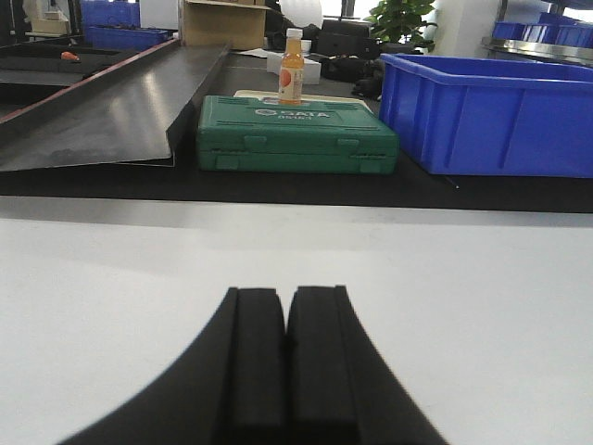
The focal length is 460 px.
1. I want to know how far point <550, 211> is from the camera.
79.1 cm
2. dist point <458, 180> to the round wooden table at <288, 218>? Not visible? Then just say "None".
None
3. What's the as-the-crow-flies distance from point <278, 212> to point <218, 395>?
63.8 cm
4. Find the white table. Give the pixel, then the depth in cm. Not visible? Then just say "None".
<112, 279>, 51.5 cm
